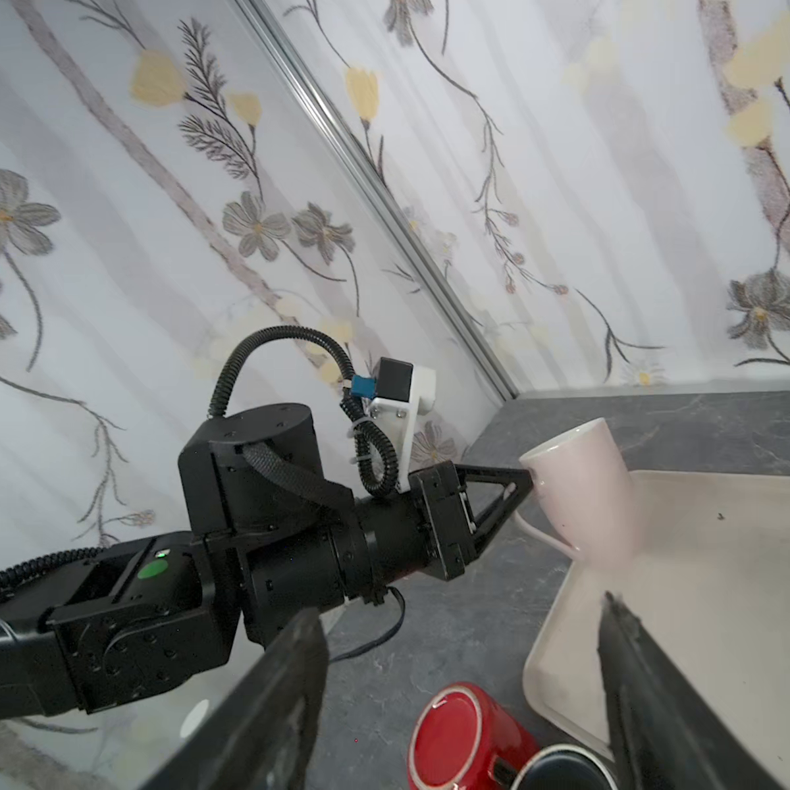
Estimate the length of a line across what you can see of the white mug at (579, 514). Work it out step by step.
Physical size ≈ 11.2 cm
Edge pixels: (546, 441), (605, 568)
Apparent size = √((605 − 546)² + (568 − 441)²) = 140 px
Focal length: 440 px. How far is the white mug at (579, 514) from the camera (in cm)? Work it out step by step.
Depth = focal length × physical size ÷ apparent size = 440 × 11.2 ÷ 140 = 35.2 cm
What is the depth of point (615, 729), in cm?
9.0
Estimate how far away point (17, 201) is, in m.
0.538
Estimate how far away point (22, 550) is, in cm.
53.8
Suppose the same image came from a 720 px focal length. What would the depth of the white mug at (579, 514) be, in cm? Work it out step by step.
Depth = focal length × physical size ÷ apparent size = 720 × 11.2 ÷ 140 = 57.6 cm
